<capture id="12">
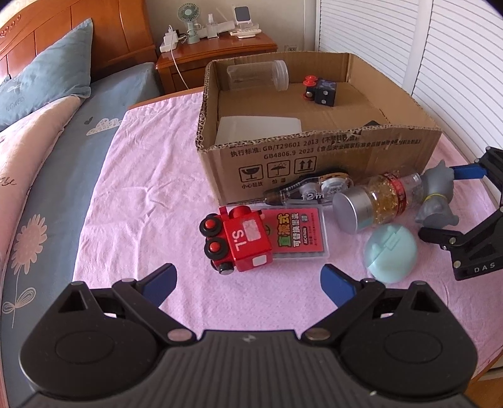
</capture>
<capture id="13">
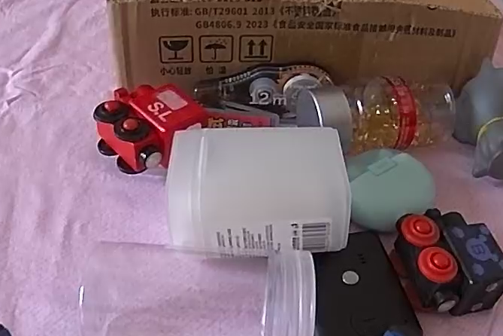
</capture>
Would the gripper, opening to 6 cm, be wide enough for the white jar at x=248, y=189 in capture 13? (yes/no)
no
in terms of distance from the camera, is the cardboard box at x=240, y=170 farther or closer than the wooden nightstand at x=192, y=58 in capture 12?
closer
